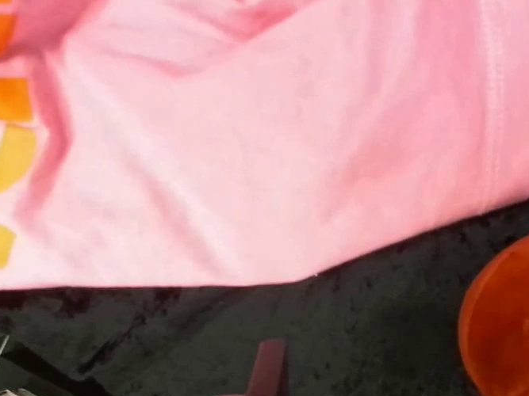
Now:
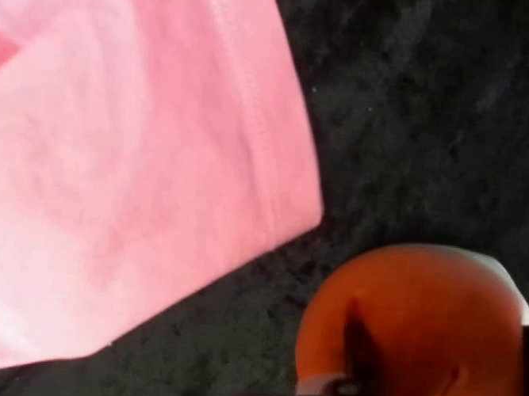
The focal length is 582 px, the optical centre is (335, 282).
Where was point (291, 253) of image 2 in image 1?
[494, 225]
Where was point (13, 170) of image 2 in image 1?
[281, 100]
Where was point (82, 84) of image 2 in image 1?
[353, 33]
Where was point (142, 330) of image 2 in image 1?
[337, 278]
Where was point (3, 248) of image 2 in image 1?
[254, 168]
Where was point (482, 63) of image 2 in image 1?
out of view
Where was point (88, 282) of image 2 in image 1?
[316, 210]
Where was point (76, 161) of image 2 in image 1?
[334, 97]
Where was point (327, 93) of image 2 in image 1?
out of view
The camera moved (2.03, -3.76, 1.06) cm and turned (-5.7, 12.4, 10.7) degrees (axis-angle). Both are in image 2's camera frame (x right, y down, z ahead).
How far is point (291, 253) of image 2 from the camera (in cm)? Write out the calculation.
Same point in image 1: (494, 225)
Lens distortion: small
Without the rotation = (494, 225) rotated by (5.7, -12.4, -10.7) degrees = (348, 152)
Shift in y = 152 - 253 = -101 px
Pixels from centre = 152 - 282 = -130 px
Depth = (focal length * move down - pixels from centre * move ahead) / shift = (582 * (-3.76) - (-130) * 1.06) / (-101) = (-2188.32 - (-137.8)) / (-101) = -2050.52 / (-101) = 20.3 cm
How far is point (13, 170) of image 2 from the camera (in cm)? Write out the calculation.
Same point in image 1: (281, 100)
Lens distortion: small
Without the rotation = (281, 100) rotated by (5.7, -12.4, -10.7) degrees = (103, 50)
Shift in y = 50 - 170 = -120 px
Pixels from centre = 50 - 282 = -232 px
Depth = (focal length * move down - pixels from centre * move ahead) / shift = (582 * (-3.76) - (-232) * 1.06) / (-120) = (-2188.32 - (-245.92)) / (-120) = -1942.4 / (-120) = 16.2 cm
